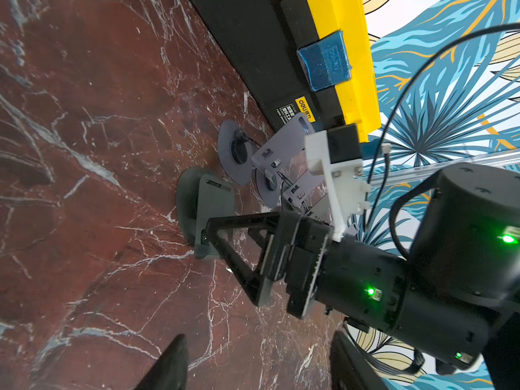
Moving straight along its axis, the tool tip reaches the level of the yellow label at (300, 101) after 36.3 centimetres.
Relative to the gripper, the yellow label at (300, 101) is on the right.
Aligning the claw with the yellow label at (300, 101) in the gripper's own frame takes 6.7 centimetres right and 4.2 centimetres up.
